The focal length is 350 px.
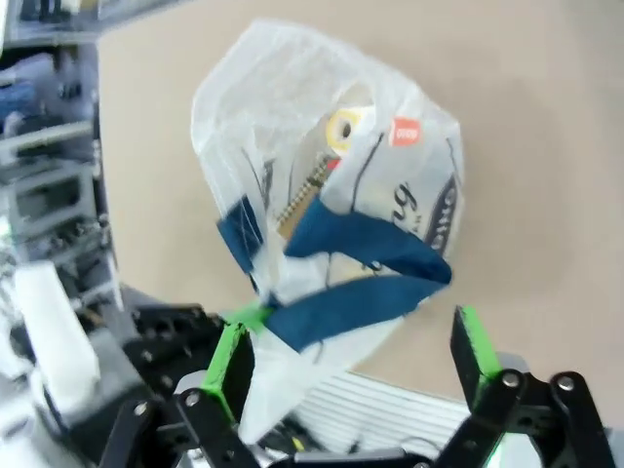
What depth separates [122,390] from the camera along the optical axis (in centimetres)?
17.1

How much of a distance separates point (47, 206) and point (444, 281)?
2.504 metres

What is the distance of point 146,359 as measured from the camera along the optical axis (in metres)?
0.226

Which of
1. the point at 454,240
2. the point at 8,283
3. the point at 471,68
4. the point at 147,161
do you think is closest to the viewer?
the point at 471,68

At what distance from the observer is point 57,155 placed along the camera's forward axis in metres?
2.126

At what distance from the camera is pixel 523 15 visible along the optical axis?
0.298 m

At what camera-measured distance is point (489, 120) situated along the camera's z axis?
1.190 feet

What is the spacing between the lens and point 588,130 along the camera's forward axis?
311 mm

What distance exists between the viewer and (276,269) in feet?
0.783

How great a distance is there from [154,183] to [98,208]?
1903 mm

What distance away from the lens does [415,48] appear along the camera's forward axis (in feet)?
1.210

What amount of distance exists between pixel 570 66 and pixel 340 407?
2.726 ft

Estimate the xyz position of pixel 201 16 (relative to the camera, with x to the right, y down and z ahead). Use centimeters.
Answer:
(-17.8, -35.8, 46.8)

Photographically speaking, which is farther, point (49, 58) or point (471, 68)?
point (49, 58)

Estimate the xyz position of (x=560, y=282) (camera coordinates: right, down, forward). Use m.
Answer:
(0.322, 0.055, 0.381)

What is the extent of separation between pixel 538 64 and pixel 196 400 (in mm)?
443

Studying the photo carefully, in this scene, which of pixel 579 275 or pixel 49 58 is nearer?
pixel 579 275

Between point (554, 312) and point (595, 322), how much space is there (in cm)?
7.1

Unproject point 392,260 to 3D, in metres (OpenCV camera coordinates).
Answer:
(0.062, 0.016, 0.273)

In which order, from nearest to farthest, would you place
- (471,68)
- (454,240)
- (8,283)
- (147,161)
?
(471,68)
(454,240)
(147,161)
(8,283)

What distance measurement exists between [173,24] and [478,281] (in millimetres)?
624

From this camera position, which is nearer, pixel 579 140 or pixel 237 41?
pixel 579 140

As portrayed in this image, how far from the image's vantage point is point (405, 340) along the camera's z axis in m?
0.504
